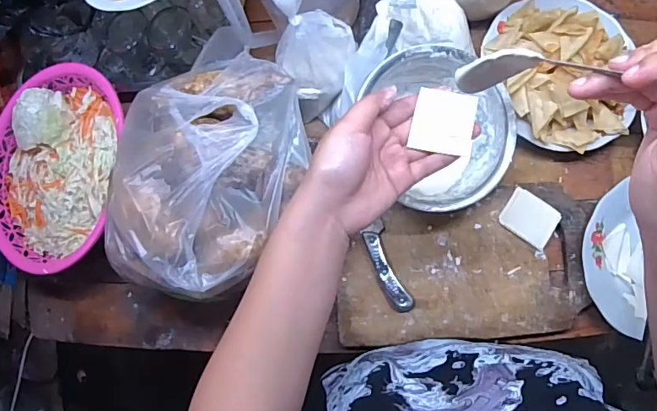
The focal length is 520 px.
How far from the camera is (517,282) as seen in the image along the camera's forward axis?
57.1 cm

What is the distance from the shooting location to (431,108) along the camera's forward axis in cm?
41.0

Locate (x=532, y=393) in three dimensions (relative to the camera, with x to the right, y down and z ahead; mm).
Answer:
(136, 135, 327)

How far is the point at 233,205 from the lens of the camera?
49.2cm

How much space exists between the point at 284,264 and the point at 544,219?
34.4 centimetres

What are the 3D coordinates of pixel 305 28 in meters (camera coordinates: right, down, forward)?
(-0.029, -0.173, 0.498)

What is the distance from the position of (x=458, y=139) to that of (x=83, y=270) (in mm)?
541

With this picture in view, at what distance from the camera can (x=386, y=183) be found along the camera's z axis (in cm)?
40.4

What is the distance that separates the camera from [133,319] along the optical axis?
0.651 m

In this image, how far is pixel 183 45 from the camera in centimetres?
64.1

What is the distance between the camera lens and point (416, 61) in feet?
1.770

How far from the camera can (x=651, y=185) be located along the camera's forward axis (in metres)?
0.222

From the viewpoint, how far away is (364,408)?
1.081 feet

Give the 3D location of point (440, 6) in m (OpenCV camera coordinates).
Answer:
(0.120, -0.228, 0.554)
